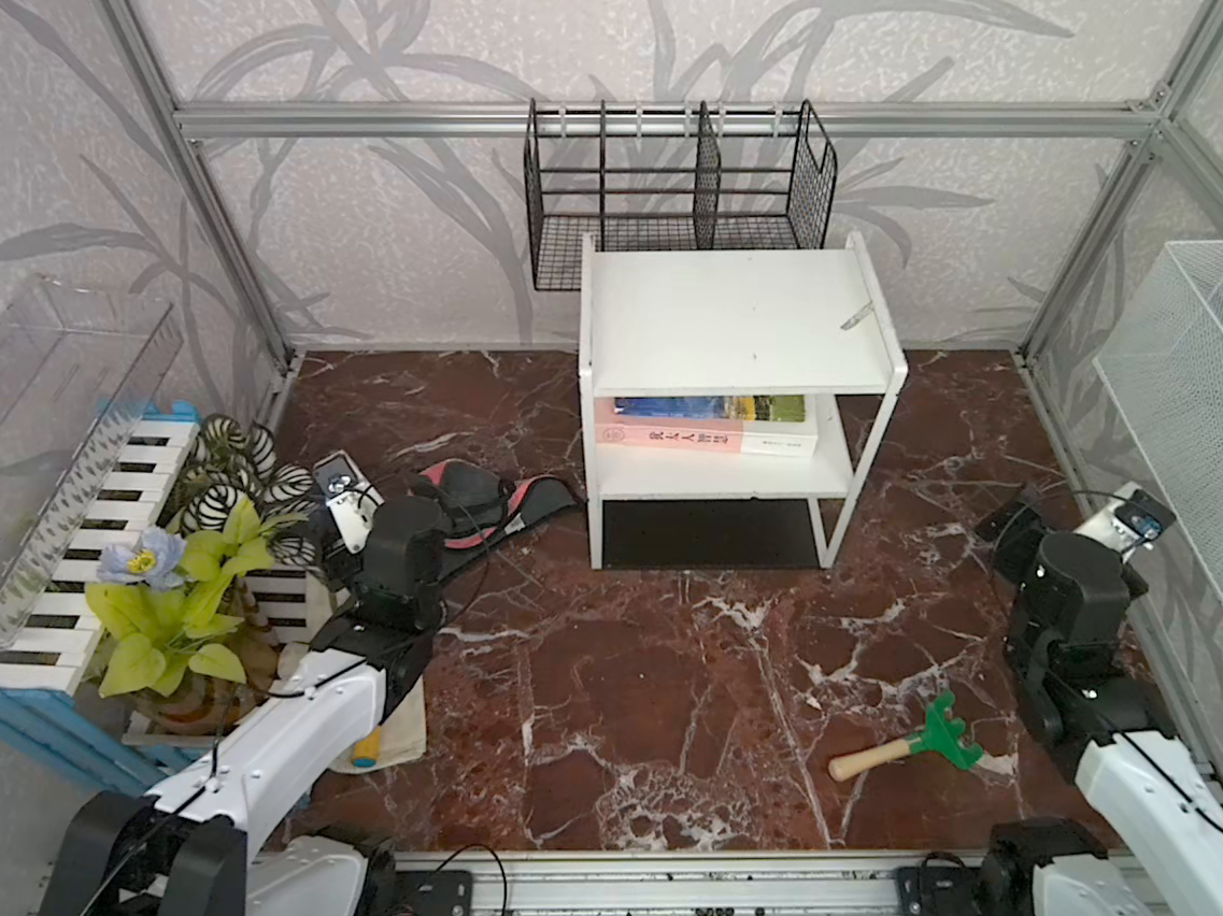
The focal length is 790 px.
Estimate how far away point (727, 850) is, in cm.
79.3
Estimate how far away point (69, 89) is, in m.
0.816
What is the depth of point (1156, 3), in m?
0.879
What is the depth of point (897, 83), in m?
0.957
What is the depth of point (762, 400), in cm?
87.5
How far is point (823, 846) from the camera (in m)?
0.794
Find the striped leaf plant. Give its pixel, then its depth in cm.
(228, 466), 78.2 cm
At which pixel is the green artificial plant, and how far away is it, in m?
(158, 597), 0.725 m
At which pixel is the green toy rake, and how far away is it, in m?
(943, 735), 0.861 m
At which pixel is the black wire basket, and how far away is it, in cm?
(615, 171), 104.4 cm
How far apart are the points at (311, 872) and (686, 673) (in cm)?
44.6
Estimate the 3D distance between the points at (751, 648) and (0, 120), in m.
0.926
